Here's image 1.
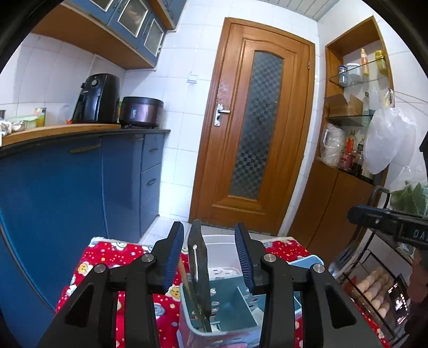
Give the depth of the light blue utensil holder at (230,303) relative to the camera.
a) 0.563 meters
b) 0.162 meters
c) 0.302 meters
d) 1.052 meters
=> b
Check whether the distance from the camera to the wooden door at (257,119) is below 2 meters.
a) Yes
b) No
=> a
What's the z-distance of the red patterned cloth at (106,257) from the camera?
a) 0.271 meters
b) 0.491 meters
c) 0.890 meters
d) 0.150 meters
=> a
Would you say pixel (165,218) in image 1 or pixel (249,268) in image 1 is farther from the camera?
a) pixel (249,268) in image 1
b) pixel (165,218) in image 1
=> b
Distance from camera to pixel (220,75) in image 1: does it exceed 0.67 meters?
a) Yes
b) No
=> a
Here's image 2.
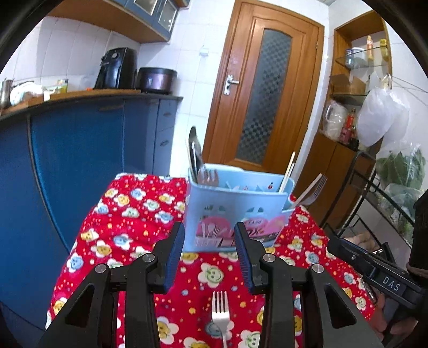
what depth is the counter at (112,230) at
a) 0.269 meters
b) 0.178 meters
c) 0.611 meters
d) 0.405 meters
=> a
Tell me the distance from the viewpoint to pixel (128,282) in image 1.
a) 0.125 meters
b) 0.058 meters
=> b
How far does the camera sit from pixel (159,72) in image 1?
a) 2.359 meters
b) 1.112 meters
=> b
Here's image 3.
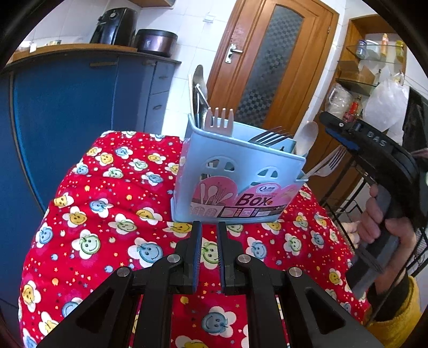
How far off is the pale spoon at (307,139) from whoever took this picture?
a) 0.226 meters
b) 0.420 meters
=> a
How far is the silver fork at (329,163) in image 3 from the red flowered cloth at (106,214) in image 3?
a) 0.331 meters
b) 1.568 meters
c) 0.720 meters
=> a
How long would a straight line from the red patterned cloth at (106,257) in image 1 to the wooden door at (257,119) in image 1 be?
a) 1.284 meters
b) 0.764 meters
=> a
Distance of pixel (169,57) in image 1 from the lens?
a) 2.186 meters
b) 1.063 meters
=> b
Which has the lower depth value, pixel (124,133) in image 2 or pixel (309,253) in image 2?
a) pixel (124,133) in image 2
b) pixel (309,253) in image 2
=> b
